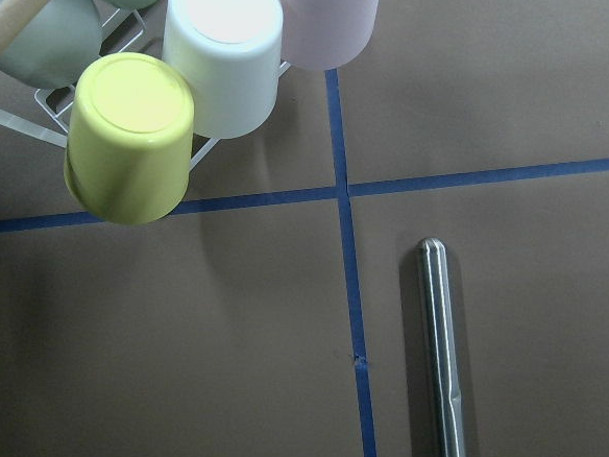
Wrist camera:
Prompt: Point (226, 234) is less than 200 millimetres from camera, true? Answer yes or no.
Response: no

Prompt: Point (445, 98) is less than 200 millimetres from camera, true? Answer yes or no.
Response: no

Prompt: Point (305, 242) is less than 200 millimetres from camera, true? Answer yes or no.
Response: no

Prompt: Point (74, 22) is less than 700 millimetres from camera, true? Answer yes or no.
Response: yes

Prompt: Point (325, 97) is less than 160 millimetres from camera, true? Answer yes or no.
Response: no

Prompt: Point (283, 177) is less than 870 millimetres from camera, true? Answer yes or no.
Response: yes

